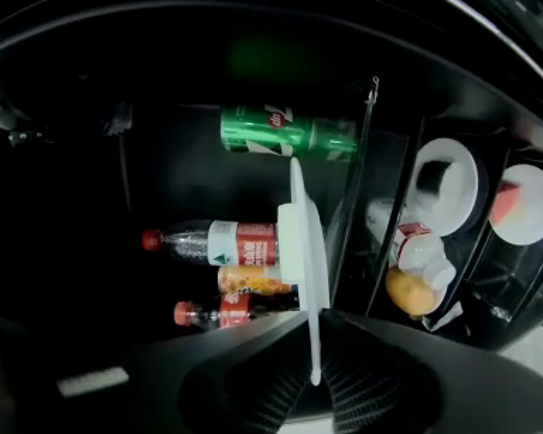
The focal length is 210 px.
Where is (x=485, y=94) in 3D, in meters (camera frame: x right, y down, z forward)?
(0.113, -0.069, 0.069)

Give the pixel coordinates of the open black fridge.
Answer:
(504,10)

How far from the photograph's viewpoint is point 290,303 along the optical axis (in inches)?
10.58

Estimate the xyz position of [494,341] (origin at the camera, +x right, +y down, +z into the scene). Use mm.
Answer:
(384, 236, 222)

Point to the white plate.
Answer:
(301,242)

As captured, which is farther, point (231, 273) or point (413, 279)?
point (231, 273)

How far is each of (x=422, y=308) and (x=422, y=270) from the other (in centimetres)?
6.7

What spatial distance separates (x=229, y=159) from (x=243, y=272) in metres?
0.187

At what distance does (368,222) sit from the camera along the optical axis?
0.348 meters

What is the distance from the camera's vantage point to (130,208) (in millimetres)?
396

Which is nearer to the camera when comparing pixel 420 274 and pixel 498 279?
pixel 420 274

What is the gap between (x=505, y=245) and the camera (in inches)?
12.33

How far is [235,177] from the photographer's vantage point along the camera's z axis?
0.373 metres

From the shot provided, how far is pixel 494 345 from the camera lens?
0.709 feet

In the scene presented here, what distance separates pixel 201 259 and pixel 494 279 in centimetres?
65.0

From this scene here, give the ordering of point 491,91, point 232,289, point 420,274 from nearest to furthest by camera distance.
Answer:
point 491,91
point 420,274
point 232,289

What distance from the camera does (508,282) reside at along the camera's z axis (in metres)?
0.333

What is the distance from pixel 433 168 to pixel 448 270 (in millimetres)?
153

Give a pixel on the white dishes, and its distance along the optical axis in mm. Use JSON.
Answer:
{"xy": [447, 183], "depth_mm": 230}

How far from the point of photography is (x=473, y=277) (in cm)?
35.3
